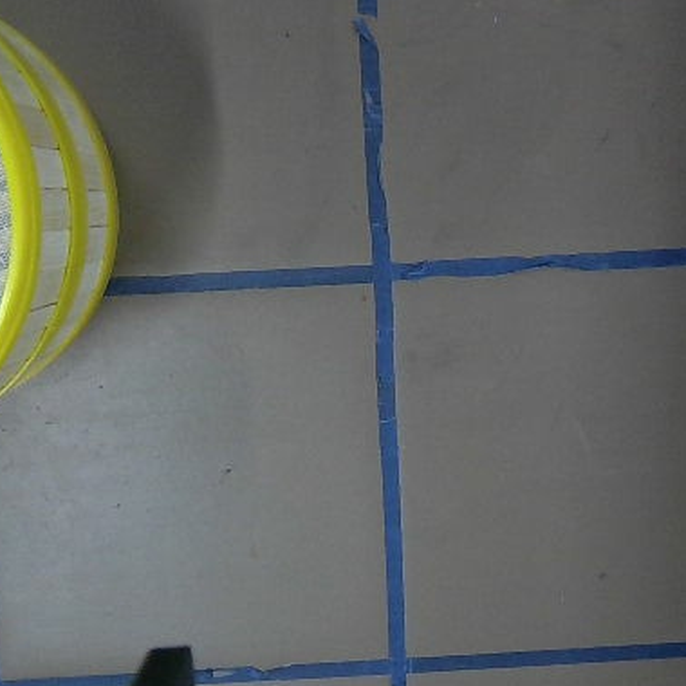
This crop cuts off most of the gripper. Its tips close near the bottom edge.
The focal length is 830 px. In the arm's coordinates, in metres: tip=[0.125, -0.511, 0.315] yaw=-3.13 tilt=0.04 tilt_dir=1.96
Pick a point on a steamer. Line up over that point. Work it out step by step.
Steamer: pixel (71, 231)
Spot straight below the gripper: (396, 391)
Gap right in the picture ≈ -0.147 m
Gap up in the picture ≈ 0.089 m
Picture right, in the arm's axes = (cos(yaw), sin(yaw)) = (cos(-3.13), sin(-3.13)) = (-1.000, -0.012)
Picture up, in the arm's axes = (-sin(yaw), cos(yaw)) = (0.012, -1.000)
Move = gap right * picture right + gap up * picture up = -0.147 * (-1.000, -0.012) + 0.089 * (0.012, -1.000) = (0.148, -0.087) m
Goal = tip + move = (0.125, -0.511) + (0.148, -0.087) = (0.273, -0.598) m
Length of the move = sqrt(0.148^2 + (-0.087)^2) = 0.172 m
Lined up before the move (within 0.02 m)? 0.172 >= 0.02, so no
